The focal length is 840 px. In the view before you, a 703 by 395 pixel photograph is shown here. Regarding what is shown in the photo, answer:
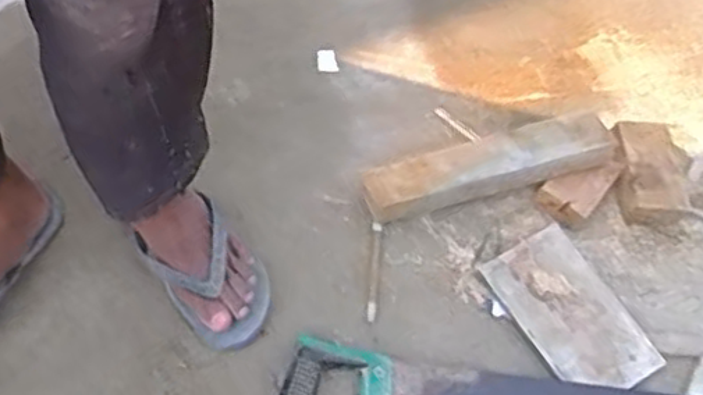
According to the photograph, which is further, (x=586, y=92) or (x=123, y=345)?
(x=586, y=92)

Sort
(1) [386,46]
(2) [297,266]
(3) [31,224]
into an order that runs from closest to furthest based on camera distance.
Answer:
(3) [31,224] < (2) [297,266] < (1) [386,46]

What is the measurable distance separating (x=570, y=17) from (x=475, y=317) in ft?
1.465

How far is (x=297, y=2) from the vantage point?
106.8 cm

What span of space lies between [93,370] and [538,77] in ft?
2.071

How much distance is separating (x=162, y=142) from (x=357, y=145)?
1.084 feet

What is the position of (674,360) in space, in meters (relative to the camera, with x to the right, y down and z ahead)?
(0.311, 0.164, 0.956)

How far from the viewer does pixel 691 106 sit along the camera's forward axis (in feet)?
3.671

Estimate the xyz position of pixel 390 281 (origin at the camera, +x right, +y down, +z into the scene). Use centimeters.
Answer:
(3.6, 9.0, 94.7)

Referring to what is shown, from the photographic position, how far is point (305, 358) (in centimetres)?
87.0

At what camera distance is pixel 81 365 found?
2.723 ft

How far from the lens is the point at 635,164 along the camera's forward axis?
102.1cm

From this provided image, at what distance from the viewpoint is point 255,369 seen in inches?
34.13

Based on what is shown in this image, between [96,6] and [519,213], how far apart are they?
617 mm

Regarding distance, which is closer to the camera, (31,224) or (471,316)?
(31,224)

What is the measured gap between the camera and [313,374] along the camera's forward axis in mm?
864

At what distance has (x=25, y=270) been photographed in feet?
2.822

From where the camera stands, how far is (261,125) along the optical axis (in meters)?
0.997

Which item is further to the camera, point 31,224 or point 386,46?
point 386,46

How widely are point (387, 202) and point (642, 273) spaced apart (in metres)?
0.282

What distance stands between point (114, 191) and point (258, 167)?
26.4 cm

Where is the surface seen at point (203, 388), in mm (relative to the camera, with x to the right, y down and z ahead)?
(-151, 195, 851)

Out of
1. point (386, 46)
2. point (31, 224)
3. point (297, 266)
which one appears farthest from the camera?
point (386, 46)
